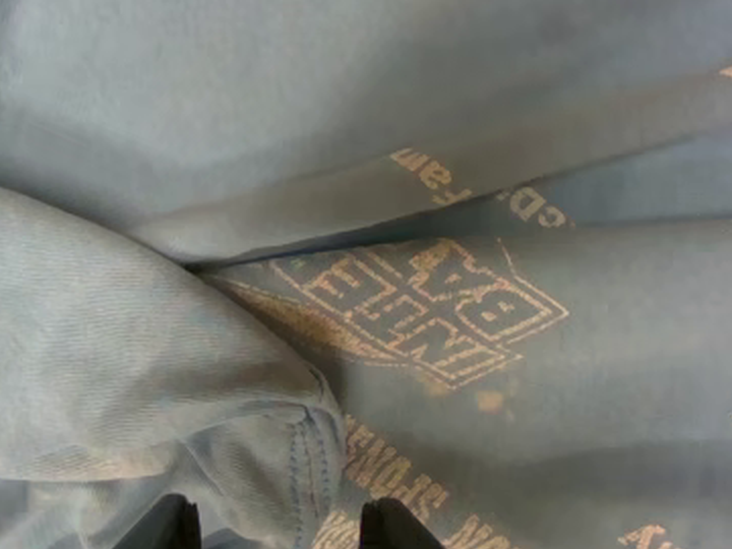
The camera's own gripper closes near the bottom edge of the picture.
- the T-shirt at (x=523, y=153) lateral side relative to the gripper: right
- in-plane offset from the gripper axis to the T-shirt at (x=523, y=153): 55 mm to the right / 38 mm up
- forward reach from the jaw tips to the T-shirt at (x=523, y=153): 74 mm
